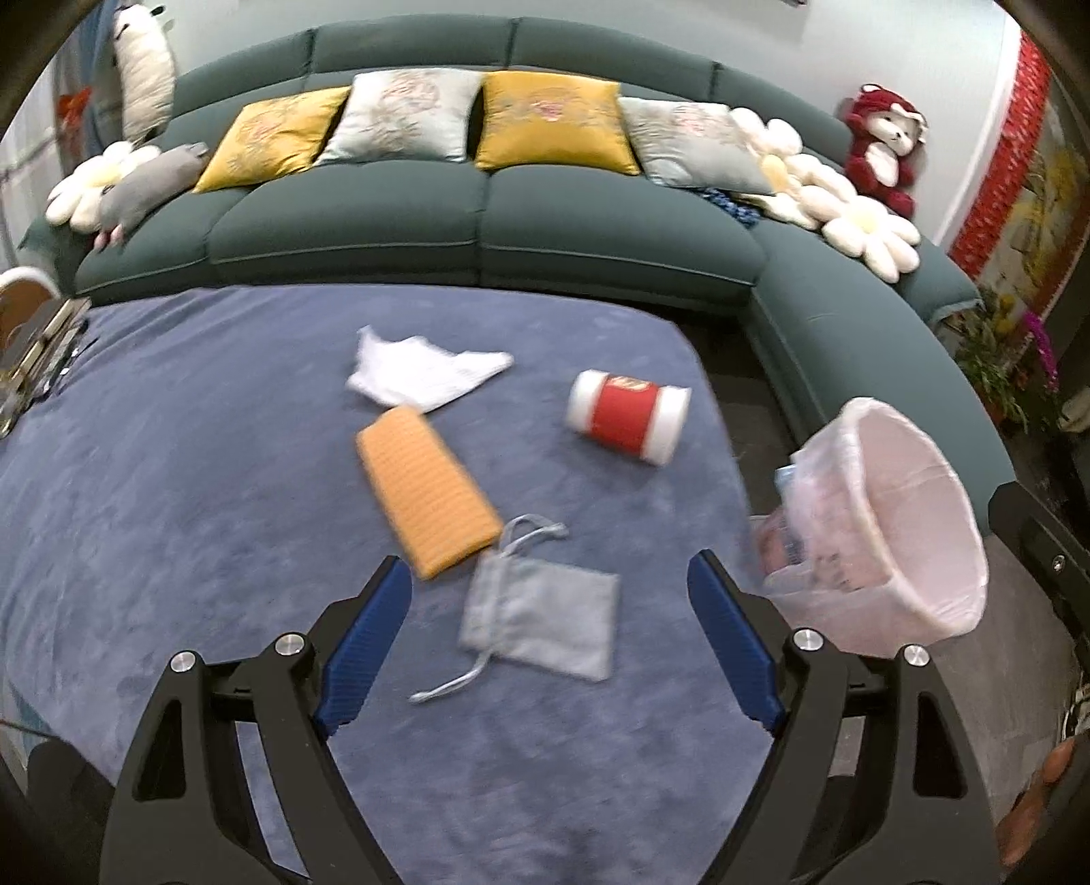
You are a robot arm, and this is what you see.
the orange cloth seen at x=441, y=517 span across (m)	0.066
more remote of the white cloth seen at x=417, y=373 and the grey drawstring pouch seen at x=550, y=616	white cloth
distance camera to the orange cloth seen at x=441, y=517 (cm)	27.7
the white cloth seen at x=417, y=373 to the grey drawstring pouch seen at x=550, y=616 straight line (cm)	23.8
